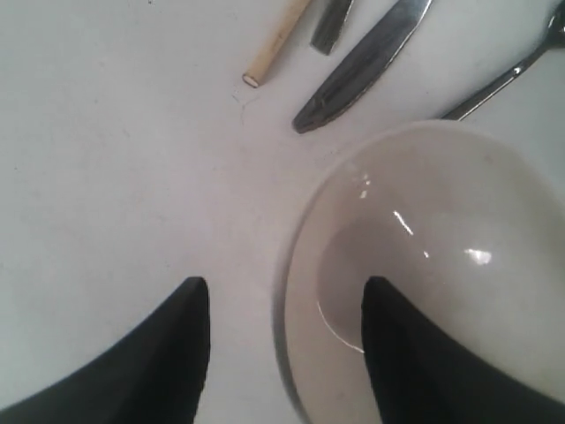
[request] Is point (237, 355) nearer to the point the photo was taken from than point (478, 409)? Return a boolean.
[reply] false
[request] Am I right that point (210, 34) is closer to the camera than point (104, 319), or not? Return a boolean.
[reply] false
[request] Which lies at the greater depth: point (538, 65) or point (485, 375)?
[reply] point (538, 65)
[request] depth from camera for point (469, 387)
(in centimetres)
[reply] 6.9 cm
